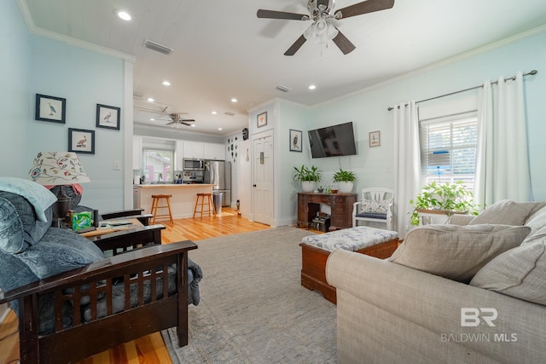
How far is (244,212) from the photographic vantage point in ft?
20.1

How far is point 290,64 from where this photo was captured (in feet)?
11.0

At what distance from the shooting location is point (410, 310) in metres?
0.79

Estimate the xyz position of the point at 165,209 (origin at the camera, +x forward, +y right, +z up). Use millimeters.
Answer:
(5660, -2730, -696)

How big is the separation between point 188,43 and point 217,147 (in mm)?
5546

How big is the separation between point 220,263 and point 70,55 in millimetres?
3158

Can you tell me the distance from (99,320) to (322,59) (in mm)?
3579

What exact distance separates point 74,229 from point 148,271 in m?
0.89

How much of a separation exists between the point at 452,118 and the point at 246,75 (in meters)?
3.22

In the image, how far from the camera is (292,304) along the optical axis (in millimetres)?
1767

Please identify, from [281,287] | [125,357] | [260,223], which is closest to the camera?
[125,357]

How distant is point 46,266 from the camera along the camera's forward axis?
89cm

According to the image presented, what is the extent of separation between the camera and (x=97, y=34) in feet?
8.67

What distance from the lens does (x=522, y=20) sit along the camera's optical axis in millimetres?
2400

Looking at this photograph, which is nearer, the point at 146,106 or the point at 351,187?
the point at 351,187

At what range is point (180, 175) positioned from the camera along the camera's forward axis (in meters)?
7.51

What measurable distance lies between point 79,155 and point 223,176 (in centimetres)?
510

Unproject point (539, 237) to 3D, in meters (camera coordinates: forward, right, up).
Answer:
(0.74, 0.89, -0.19)

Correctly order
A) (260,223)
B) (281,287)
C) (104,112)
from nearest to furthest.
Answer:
(281,287) < (104,112) < (260,223)

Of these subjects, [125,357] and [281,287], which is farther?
[281,287]

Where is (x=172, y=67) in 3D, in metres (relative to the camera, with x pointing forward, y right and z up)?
(3.43, -1.55, 1.76)

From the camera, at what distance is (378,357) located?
911 mm

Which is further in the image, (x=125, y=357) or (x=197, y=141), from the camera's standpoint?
(x=197, y=141)
